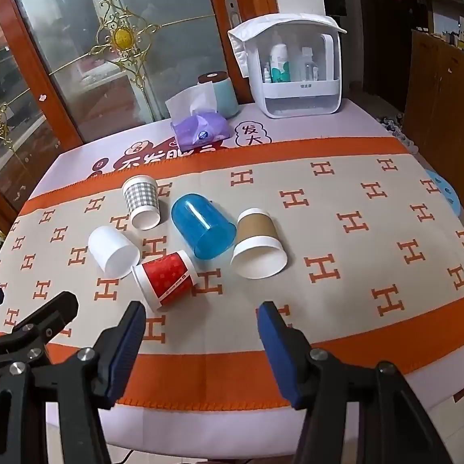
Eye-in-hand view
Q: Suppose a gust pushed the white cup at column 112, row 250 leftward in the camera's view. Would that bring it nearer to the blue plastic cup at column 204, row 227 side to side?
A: No.
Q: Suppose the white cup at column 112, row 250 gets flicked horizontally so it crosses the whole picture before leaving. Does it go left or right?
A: Right.
